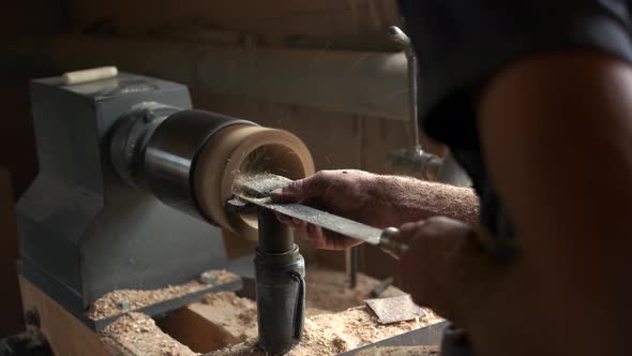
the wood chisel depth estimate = 129 cm
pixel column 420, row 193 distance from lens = 146 cm
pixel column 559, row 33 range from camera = 94 cm
